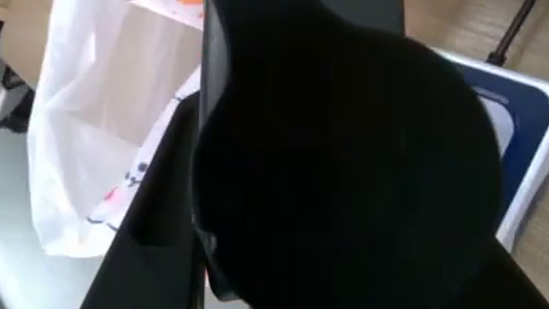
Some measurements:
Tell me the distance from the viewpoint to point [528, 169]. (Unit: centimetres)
About 21.0 cm.
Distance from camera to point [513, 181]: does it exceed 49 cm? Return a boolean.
False
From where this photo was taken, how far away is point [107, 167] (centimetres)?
About 34.6 cm.
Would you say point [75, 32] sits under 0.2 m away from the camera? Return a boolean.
False
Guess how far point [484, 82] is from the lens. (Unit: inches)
About 8.5 in.
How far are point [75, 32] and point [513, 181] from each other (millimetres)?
About 277 mm.
